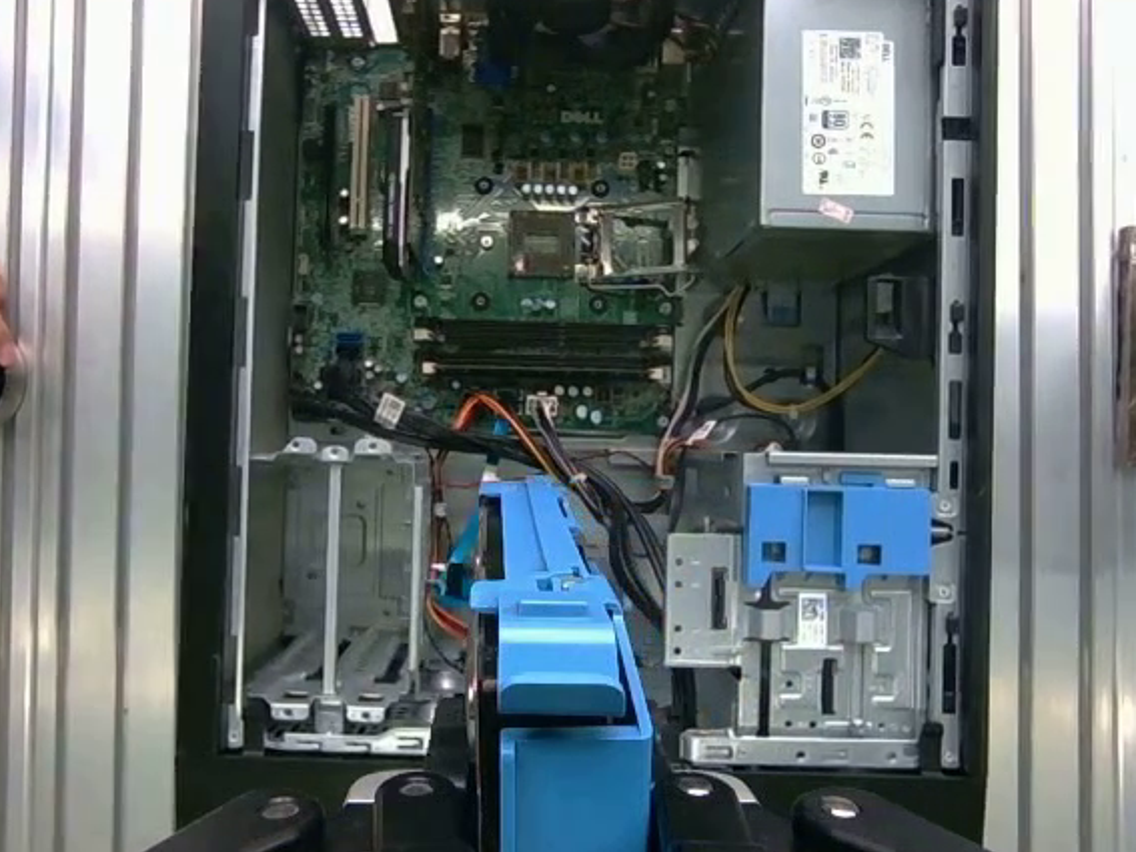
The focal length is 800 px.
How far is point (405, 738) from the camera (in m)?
0.353
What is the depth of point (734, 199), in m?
0.409
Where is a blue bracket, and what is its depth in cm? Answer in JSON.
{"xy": [852, 530], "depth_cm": 34.9}
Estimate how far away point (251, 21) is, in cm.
35.9
